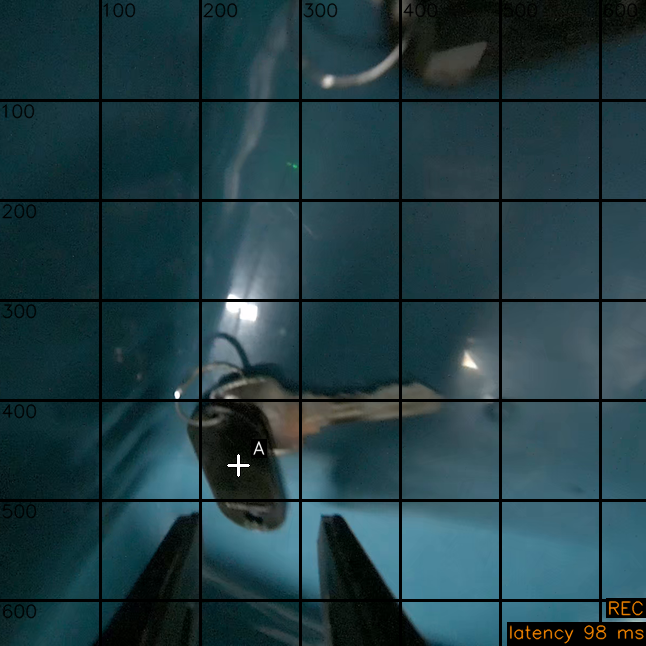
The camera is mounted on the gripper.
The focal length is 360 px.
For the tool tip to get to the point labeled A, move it 9 mm left, 13 mm up and 8 mm forward.
